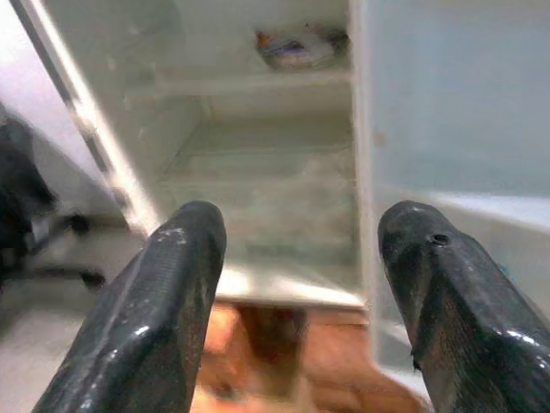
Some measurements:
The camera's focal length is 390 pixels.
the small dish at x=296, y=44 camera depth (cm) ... 56.5
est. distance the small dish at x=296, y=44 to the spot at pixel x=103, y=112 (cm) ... 30.8
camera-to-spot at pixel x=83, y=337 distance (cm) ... 6.0
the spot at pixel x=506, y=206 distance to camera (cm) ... 32.5
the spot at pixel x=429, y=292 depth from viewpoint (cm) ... 7.6
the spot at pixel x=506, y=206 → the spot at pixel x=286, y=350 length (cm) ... 69.2
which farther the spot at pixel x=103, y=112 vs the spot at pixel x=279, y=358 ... spot at pixel x=279, y=358
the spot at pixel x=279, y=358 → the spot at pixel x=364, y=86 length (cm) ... 74.0
